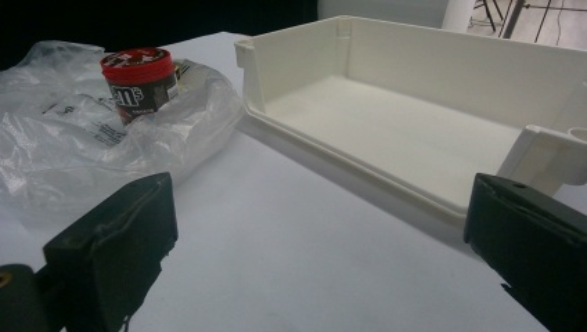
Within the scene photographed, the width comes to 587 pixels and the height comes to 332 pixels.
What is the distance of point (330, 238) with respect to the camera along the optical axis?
20.6 centimetres

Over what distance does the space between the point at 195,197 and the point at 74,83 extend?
306mm

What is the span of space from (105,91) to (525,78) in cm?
50.0

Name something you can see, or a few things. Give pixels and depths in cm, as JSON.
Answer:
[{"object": "tub", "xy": [139, 83], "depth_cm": 27.9}]

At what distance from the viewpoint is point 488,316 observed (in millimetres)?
161

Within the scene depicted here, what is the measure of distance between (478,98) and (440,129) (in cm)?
6.2

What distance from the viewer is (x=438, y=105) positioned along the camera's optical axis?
360 mm

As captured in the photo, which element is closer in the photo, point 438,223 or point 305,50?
point 438,223

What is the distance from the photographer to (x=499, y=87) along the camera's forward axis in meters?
0.313

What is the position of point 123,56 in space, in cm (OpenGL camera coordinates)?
(-16.3, 10.6, -28.8)

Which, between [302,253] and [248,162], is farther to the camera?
[248,162]

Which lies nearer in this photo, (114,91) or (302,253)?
(302,253)

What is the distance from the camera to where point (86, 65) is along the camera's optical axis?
1.342 feet

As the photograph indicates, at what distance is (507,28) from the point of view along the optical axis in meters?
1.371

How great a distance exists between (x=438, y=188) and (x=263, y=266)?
15.2cm

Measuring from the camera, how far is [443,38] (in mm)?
333

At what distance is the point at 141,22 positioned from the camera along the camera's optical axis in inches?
43.29

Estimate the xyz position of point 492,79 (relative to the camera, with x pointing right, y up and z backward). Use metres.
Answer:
(0.210, 0.091, -0.315)
